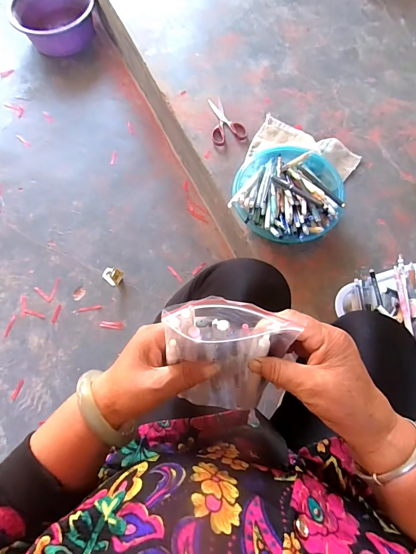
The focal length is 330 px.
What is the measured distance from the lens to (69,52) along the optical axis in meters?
1.223

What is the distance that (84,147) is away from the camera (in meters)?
1.045

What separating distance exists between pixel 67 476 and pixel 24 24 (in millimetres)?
1467

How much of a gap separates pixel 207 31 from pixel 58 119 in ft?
1.769

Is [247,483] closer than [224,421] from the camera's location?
Yes

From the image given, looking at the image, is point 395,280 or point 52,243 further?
point 52,243

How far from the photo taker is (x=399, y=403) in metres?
0.415

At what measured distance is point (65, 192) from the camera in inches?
39.09

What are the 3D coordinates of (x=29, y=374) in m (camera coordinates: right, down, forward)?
(-0.445, 0.243, 0.827)

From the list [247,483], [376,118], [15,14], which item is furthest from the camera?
[15,14]

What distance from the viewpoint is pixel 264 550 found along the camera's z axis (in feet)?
0.670

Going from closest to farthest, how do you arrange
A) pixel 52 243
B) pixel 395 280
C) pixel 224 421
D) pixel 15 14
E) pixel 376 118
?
pixel 224 421 < pixel 395 280 < pixel 376 118 < pixel 52 243 < pixel 15 14

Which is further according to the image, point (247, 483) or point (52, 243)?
point (52, 243)

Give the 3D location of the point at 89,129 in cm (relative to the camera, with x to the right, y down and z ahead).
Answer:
(-38.4, -48.0, 107.6)

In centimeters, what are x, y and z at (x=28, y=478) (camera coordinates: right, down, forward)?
(-14.8, 16.7, 27.4)

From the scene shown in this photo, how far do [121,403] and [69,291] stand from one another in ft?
2.250

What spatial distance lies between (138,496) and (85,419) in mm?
83

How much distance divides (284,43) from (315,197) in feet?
1.951

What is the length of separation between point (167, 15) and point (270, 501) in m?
1.217

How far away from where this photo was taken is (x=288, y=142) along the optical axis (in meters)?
0.809

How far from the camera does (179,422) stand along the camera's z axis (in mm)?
369

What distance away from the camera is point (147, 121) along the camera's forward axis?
3.541ft

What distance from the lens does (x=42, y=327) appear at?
2.838ft
